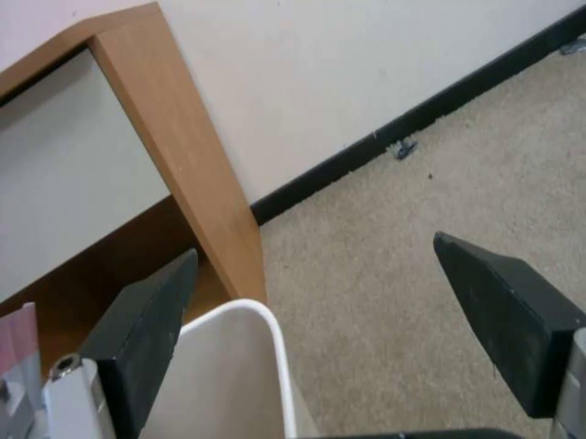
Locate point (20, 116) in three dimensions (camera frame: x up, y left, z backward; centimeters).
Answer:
(8.7, 31.0, -33.3)

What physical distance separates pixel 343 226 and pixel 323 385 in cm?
28.6

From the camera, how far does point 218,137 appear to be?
731 millimetres

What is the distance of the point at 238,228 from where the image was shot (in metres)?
0.61

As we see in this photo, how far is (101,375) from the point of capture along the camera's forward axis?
7.3 centimetres

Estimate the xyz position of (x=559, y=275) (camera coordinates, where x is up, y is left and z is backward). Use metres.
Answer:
(-0.063, -0.396, -0.440)

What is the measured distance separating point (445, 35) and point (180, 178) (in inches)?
27.48

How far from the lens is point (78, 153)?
363mm

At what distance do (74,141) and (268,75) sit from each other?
43.7cm

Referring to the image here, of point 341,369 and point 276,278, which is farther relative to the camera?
point 276,278

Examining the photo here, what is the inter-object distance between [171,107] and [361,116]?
0.49 m

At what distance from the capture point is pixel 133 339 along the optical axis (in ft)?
0.27

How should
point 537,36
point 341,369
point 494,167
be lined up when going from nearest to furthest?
point 341,369 → point 494,167 → point 537,36

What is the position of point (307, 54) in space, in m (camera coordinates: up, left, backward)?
(0.291, -0.032, -0.696)

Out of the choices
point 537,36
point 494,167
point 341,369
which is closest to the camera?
point 341,369

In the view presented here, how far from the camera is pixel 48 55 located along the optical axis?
0.30 metres

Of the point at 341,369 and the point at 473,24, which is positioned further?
the point at 473,24

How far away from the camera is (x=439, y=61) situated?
0.77 metres

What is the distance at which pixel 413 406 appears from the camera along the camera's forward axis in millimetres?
399

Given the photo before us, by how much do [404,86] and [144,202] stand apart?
0.66 metres

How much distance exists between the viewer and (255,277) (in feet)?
2.00

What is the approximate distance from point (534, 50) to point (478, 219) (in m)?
0.50

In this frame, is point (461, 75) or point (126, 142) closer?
point (126, 142)
